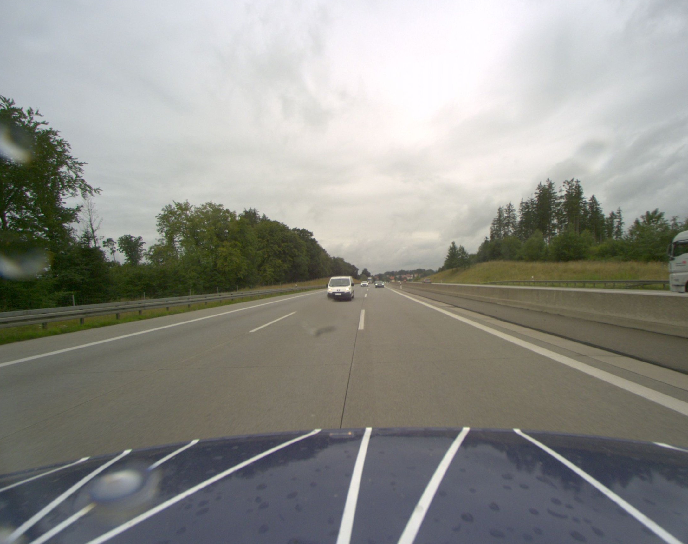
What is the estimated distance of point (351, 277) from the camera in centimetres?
2473

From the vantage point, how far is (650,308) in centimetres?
637

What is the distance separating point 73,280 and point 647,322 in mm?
52544

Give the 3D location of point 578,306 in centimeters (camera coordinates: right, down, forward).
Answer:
(773, 113, 877)

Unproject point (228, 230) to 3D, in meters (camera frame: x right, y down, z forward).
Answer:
(-24.43, -8.86, 65.35)

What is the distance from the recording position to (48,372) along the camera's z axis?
252 inches

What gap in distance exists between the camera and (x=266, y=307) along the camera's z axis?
19.8 meters

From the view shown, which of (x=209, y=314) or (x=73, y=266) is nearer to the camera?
(x=209, y=314)

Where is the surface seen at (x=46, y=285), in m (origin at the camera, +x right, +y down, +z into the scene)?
(-30.00, 1.49, 32.31)

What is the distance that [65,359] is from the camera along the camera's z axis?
24.7 feet

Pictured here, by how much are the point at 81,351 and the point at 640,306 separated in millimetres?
14737

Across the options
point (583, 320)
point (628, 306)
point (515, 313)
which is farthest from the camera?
point (515, 313)

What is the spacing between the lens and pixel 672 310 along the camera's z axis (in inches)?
231

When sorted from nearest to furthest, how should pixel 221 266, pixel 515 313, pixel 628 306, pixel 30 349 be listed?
1. pixel 628 306
2. pixel 30 349
3. pixel 515 313
4. pixel 221 266

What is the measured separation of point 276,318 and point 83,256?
137 ft

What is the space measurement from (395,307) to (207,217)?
6280cm

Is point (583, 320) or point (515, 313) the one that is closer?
point (583, 320)

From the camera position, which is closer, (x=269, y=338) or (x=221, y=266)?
(x=269, y=338)

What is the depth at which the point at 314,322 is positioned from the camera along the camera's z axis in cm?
1180

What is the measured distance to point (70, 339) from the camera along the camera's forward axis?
10.4 m

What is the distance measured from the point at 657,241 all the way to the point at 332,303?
4535 centimetres

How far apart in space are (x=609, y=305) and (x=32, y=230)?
44310mm

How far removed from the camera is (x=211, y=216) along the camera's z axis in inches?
2370
